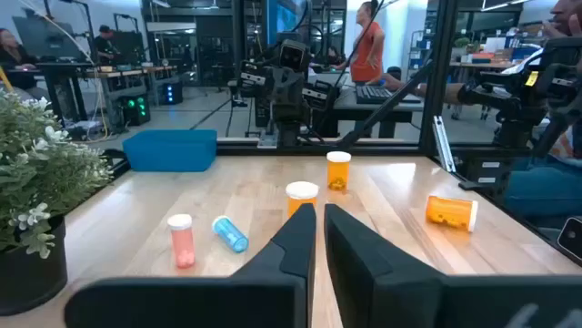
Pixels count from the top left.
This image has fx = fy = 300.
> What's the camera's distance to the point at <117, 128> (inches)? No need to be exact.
159 inches
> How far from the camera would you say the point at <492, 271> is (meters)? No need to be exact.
0.35 meters
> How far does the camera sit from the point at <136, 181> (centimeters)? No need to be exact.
59 centimeters
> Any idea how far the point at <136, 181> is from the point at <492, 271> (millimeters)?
616 millimeters
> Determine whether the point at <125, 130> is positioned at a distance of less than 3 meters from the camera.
No
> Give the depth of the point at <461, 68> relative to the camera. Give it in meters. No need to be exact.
4.17 meters
